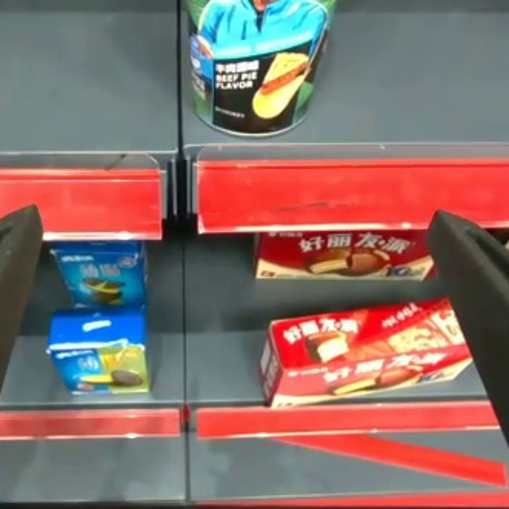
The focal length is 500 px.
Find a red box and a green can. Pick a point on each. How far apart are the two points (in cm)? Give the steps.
Red box: at (346, 354), depth ≈ 48.3 cm
Green can: at (260, 3), depth ≈ 20.4 cm
Offset across the image ≈ 23.8 cm
Depth offset = 48.3 - 20.4 = 27.9 cm
Straight-line distance = √(offset across the image² + depth offset²) = √(23.8² + 27.9²) = 36.7 cm
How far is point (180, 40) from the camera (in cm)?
32.4
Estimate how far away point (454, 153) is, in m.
0.258
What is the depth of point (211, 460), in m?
0.619
